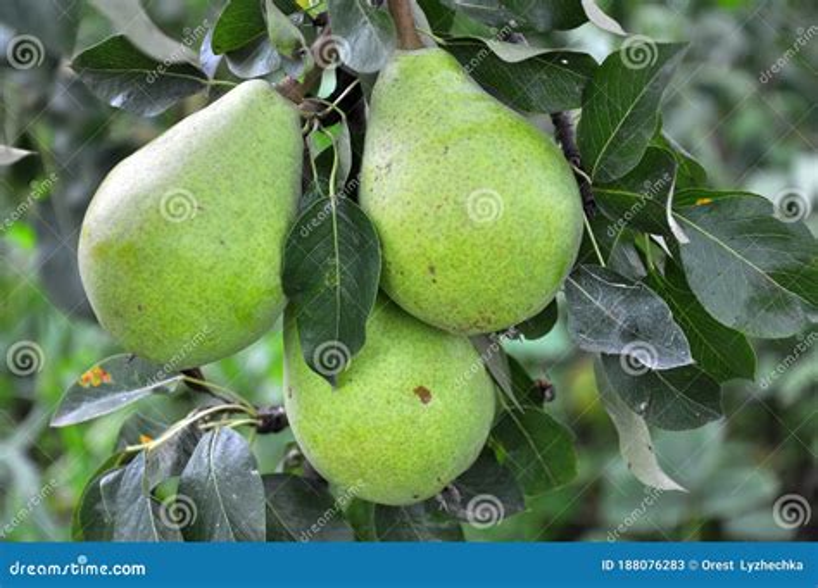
The actual distance between point (629, 257) and the green pear at pixel (195, 230) is close to 17.9 centimeters.
The green pear at pixel (195, 230) sits 57.3 centimeters from the camera.
The distance separating point (49, 159) and the green leaf at pixel (332, 281) is roughly 33.3 centimeters.
The distance between the lens and the green leaf at pixel (332, 281) is 58.8 centimeters.
The camera's distance to point (249, 100) comes out to 61.1 centimeters.
The z-distance from the camera to point (380, 385) is 61.2 centimeters.
Comparing point (629, 257) and point (49, 159), the smaller distance from the camera belongs to point (629, 257).
